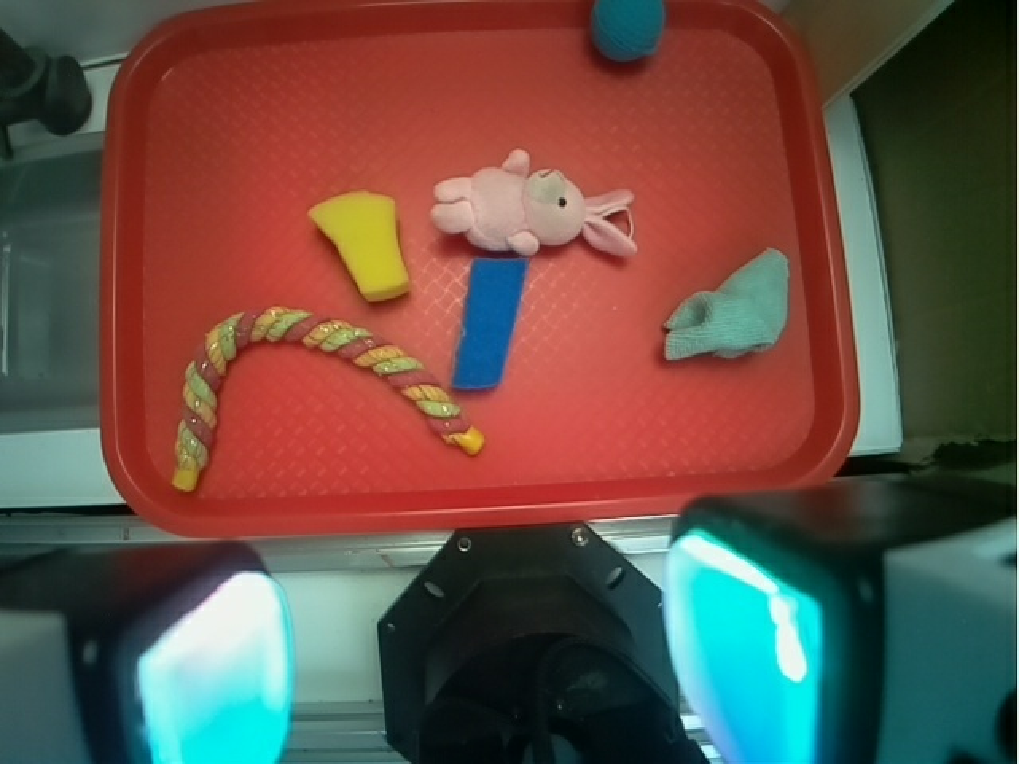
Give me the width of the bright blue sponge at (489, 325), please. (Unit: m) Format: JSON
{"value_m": 0.029}
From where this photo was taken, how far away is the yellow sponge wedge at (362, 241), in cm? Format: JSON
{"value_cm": 27.8}
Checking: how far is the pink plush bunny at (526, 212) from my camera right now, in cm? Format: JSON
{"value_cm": 27.7}
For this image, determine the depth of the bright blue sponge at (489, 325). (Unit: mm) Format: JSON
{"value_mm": 287}
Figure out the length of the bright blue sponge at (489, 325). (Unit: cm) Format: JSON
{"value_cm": 7.3}
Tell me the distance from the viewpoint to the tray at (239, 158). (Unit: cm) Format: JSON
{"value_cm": 29.7}
